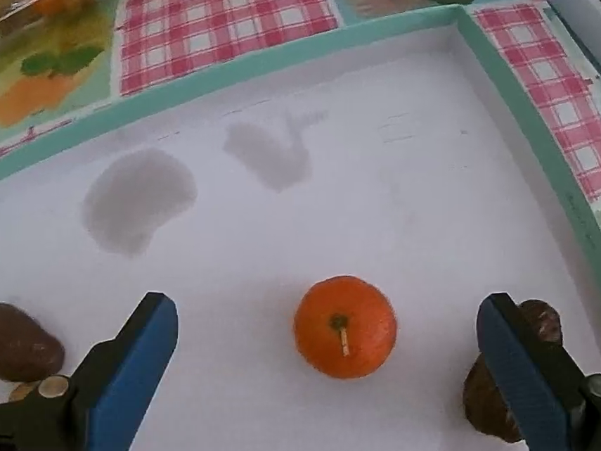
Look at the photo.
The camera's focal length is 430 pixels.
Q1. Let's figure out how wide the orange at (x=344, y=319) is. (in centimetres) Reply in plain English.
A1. Roughly 3.4 cm.

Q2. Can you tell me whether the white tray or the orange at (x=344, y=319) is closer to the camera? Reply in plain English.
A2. Should be the orange.

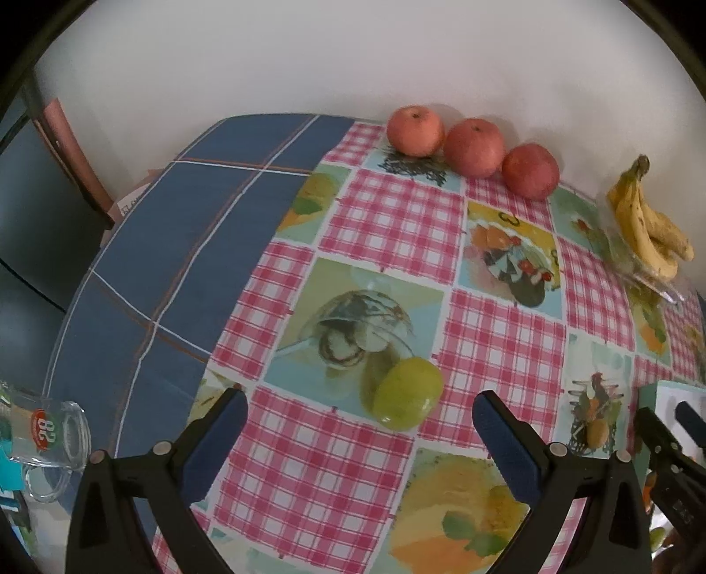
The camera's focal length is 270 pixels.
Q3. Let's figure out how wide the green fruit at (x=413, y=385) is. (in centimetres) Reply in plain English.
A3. Roughly 4.7 cm.

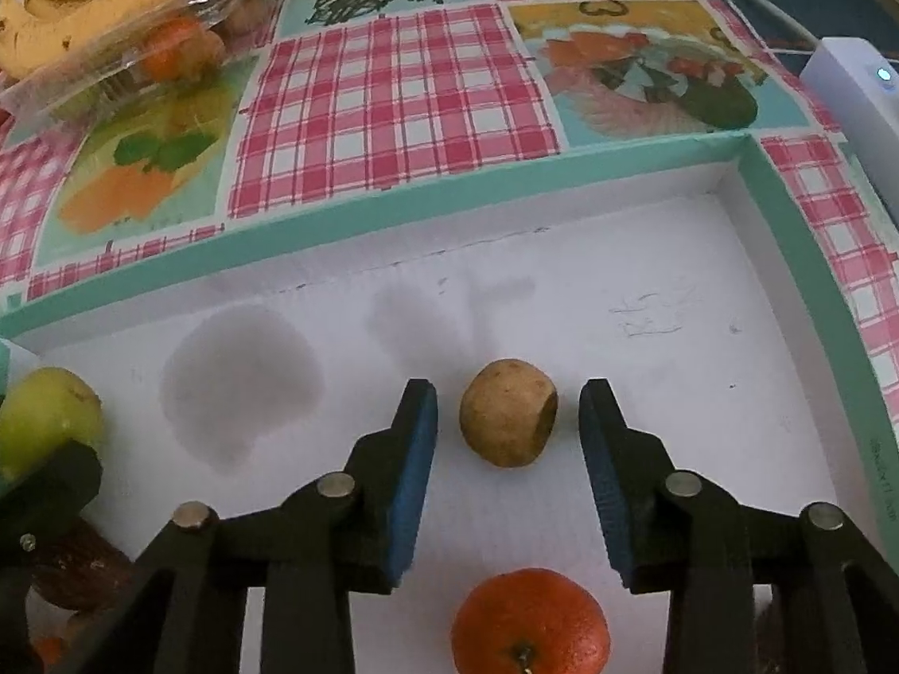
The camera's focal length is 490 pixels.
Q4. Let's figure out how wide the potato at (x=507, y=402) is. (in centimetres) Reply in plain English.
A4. Roughly 2.2 cm.

